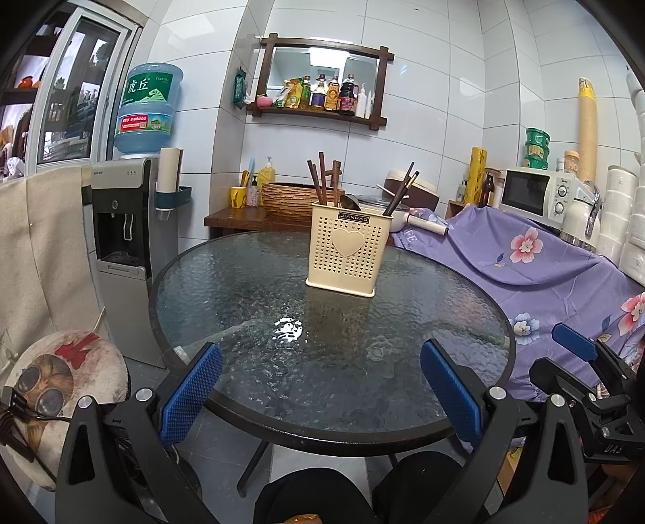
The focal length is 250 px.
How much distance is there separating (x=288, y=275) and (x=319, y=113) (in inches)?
40.39

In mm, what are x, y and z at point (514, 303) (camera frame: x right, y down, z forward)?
(667, 111, 660)

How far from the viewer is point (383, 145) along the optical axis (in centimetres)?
126.3

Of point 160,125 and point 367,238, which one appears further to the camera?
point 160,125

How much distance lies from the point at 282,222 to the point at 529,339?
3.290 ft

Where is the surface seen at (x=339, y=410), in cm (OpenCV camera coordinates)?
(1.7, 14.0, 22.1)

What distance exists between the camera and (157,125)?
0.67m

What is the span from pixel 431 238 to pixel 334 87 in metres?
0.94

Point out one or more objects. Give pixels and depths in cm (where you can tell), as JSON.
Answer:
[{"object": "round glass table", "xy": [226, 306]}, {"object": "spoon bowl", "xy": [349, 201]}, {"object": "cream plastic utensil holder", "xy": [347, 250], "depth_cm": 43.5}]

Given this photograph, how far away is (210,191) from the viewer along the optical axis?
0.95 meters

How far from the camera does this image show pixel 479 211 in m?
1.06

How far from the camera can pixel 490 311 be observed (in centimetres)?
46.1

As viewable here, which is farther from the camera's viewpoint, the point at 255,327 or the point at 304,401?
the point at 255,327

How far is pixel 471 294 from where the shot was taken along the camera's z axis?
0.54m

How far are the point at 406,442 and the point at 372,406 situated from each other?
5.6cm

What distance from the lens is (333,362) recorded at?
0.29m

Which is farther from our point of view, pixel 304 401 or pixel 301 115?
pixel 301 115

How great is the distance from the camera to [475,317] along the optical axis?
0.43 metres
